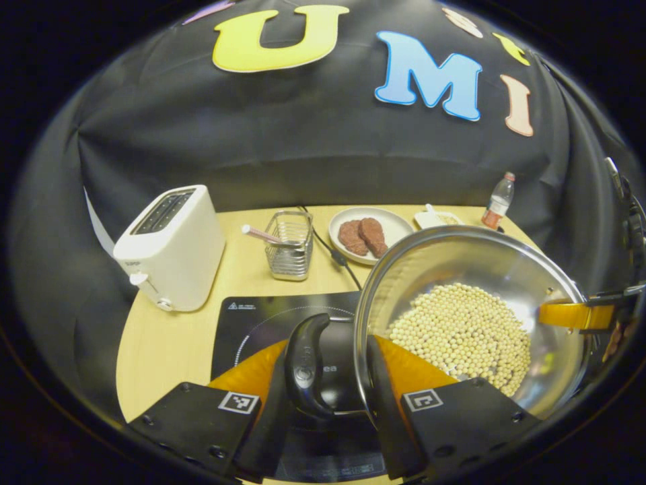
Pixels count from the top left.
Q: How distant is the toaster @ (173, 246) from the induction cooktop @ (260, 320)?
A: About 7.2 inches.
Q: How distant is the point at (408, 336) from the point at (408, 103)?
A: About 24.7 inches.
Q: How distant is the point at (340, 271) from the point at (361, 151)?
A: About 14.7 inches.
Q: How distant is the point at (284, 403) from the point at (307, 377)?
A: About 0.9 inches.
